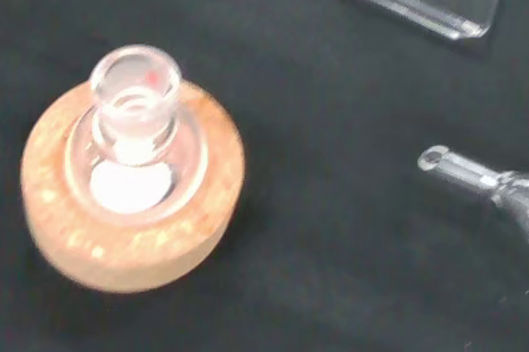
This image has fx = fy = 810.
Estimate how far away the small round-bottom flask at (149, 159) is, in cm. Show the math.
Physical span ≈ 8.3 cm
Opposite edges: (49, 260), (211, 99)
Apparent span = √((211 - 49)² + (260 - 99)²) = 228 px
Distance = focal length · physical span / apparent span = 810 · 8.3 / 228 = 29.5 cm
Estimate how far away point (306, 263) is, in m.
0.333
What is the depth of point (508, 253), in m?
0.363
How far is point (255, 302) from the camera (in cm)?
31.9
